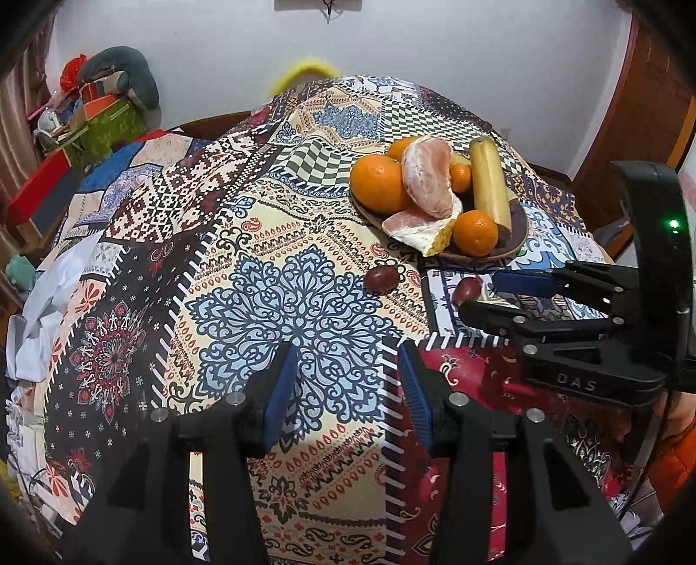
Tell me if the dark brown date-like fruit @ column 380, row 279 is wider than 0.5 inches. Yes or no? yes
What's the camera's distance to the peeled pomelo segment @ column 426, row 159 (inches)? 7.8 inches
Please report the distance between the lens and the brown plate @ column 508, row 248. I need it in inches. 8.4 inches
